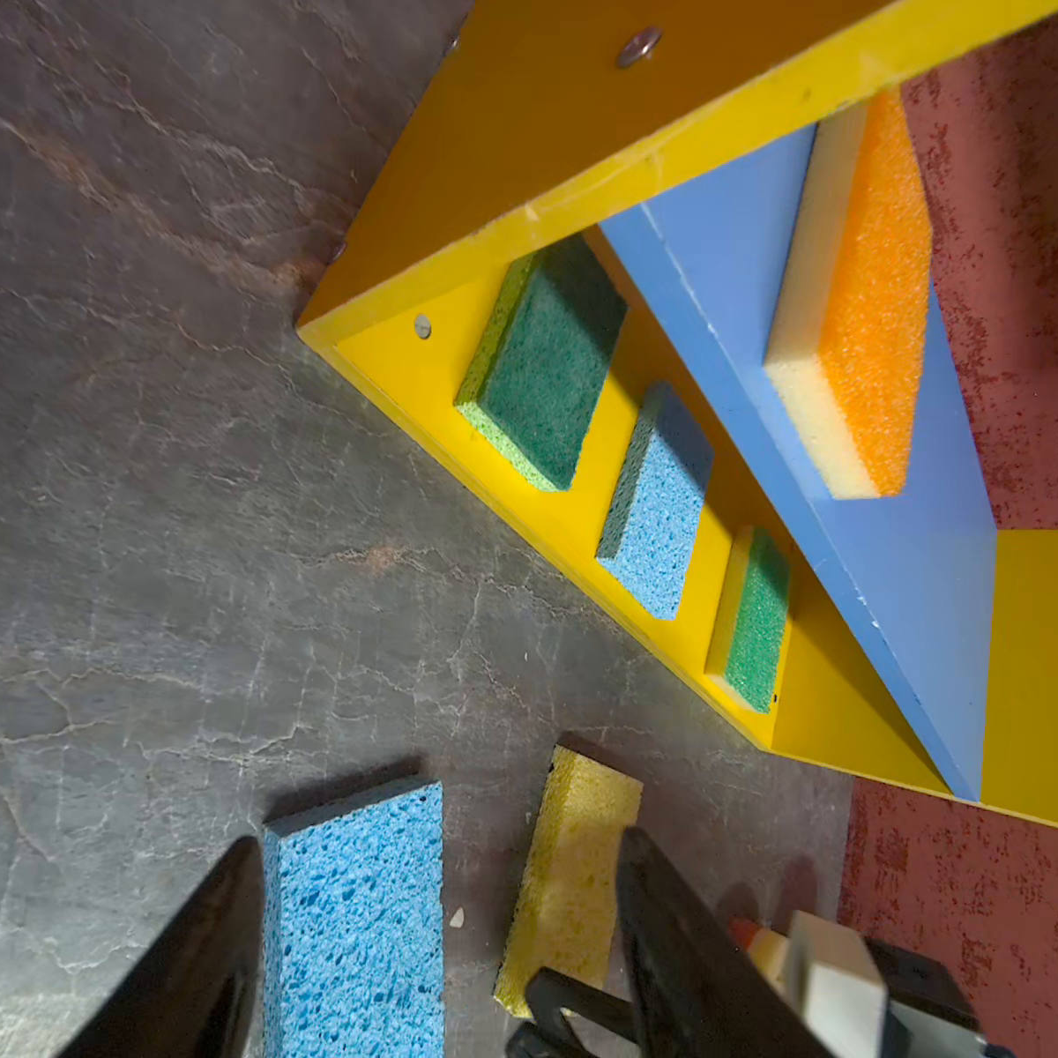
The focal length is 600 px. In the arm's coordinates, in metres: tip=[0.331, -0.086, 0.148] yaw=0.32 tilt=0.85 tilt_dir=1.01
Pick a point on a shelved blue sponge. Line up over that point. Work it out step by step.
Shelved blue sponge: pixel (644, 553)
Spot straight below the gripper: (156, 701)
Gap right in the picture ≈ 0.260 m
Gap up in the picture ≈ 0.044 m
Picture right, in the arm's axes = (cos(yaw), sin(yaw)) = (cos(0.32), sin(0.32)) = (0.949, 0.315)
Picture up, in the arm's axes = (-sin(yaw), cos(yaw)) = (-0.315, 0.949)
Move = gap right * picture right + gap up * picture up = 0.260 * (0.949, 0.315) + 0.044 * (-0.315, 0.949) = (0.233, 0.124) m
Target = tip + move = (0.331, -0.086) + (0.233, 0.124) = (0.564, 0.038) m
Length of the move = sqrt(0.233^2 + 0.124^2) = 0.264 m
Lined up to begin with (within 0.02 m)? 0.264 >= 0.02, so no
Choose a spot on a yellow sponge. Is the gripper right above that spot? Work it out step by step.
Yellow sponge: pixel (591, 802)
Spot straight below the gripper: (156, 701)
Gap right in the picture ≈ 0.224 m
Gap up in the picture ≈ -0.086 m
Picture right, in the arm's axes = (cos(yaw), sin(yaw)) = (cos(0.32), sin(0.32)) = (0.949, 0.315)
Picture up, in the arm's axes = (-sin(yaw), cos(yaw)) = (-0.315, 0.949)
Move = gap right * picture right + gap up * picture up = 0.224 * (0.949, 0.315) + (-0.086) * (-0.315, 0.949) = (0.240, -0.011) m
Target = tip + move = (0.331, -0.086) + (0.240, -0.011) = (0.571, -0.097) m
Length of the move = sqrt(0.240^2 + (-0.011)^2) = 0.240 m
Lined up (within 0.02 m)? 0.240 >= 0.02, so no
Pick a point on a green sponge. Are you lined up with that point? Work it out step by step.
Green sponge: pixel (532, 387)
Spot straight below the gripper: (156, 701)
Gap right in the picture ≈ 0.153 m
Gap up in the picture ≈ 0.117 m
Picture right, in the arm's axes = (cos(yaw), sin(yaw)) = (cos(0.32), sin(0.32)) = (0.949, 0.315)
Picture up, in the arm's axes = (-sin(yaw), cos(yaw)) = (-0.315, 0.949)
Move = gap right * picture right + gap up * picture up = 0.153 * (0.949, 0.315) + 0.117 * (-0.315, 0.949) = (0.108, 0.159) m
Target = tip + move = (0.331, -0.086) + (0.108, 0.159) = (0.439, 0.073) m
Length of the move = sqrt(0.108^2 + 0.159^2) = 0.192 m
Lined up (within 0.02 m)? 0.192 >= 0.02, so no
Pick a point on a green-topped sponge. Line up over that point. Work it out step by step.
Green-topped sponge: pixel (749, 637)
Spot straight below the gripper: (156, 701)
Gap right in the picture ≈ 0.392 m
Gap up in the picture ≈ -0.014 m (measured in the arm's xy plane; from this camera angle, the point appears above the landing spot)
Picture right, in the arm's axes = (cos(yaw), sin(yaw)) = (cos(0.32), sin(0.32)) = (0.949, 0.315)
Picture up, in the arm's axes = (-sin(yaw), cos(yaw)) = (-0.315, 0.949)
Move = gap right * picture right + gap up * picture up = 0.392 * (0.949, 0.315) + (-0.014) * (-0.315, 0.949) = (0.376, 0.110) m
Target = tip + move = (0.331, -0.086) + (0.376, 0.110) = (0.707, 0.024) m
Length of the move = sqrt(0.376^2 + 0.110^2) = 0.392 m
Lined up to begin with (within 0.02 m)? 0.392 >= 0.02, so no
